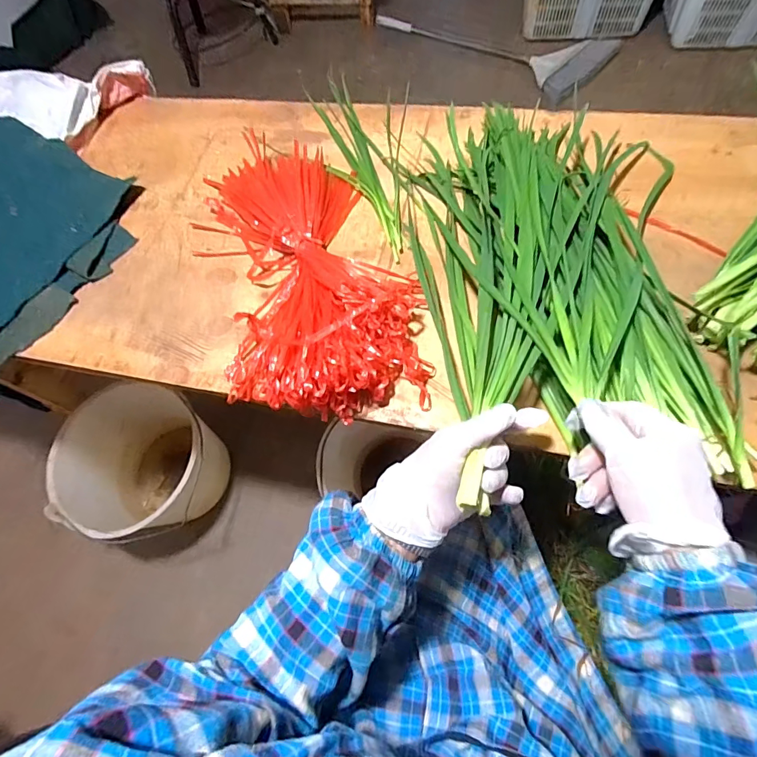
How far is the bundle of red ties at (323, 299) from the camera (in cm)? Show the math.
Opposite edges: (322, 155), (323, 418)
True span ≈ 30.0 cm
Span in the image = √((323 - 322)² + (418 - 155)²) = 263 px
Focal length ≈ 430 px
Depth = focal length · true span / span in the image = 430 · 30.0 / 263 = 49.0 cm
